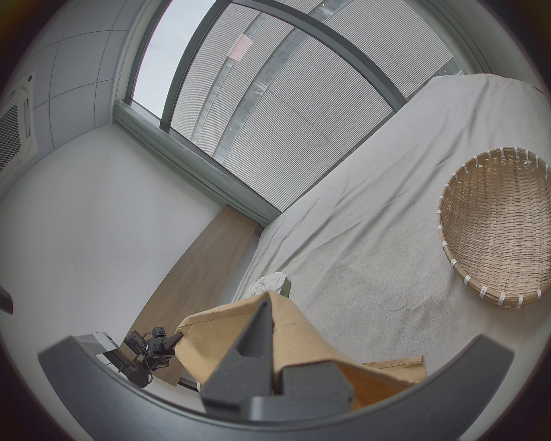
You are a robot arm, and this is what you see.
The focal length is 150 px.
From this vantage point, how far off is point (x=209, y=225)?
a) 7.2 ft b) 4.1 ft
b)
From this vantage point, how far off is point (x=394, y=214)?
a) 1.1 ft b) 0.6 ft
a)
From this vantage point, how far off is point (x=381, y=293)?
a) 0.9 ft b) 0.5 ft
a)
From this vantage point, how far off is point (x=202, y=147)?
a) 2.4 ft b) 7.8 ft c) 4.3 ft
c)
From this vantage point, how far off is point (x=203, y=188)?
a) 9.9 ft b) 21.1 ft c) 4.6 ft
c)
